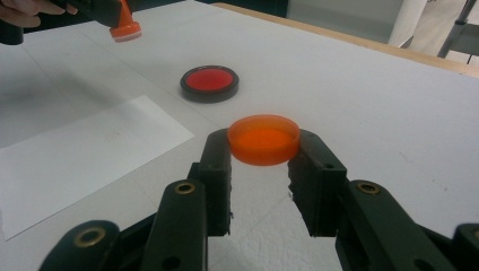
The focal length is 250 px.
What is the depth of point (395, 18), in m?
1.37
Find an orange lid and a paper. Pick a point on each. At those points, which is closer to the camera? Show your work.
Orange lid: pixel (263, 134), depth: about 10.8 cm
Paper: pixel (60, 165), depth: about 20.5 cm
Compare the depths: 10.8 < 20.5
Closer: orange lid
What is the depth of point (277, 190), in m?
0.18
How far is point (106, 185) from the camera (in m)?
0.19
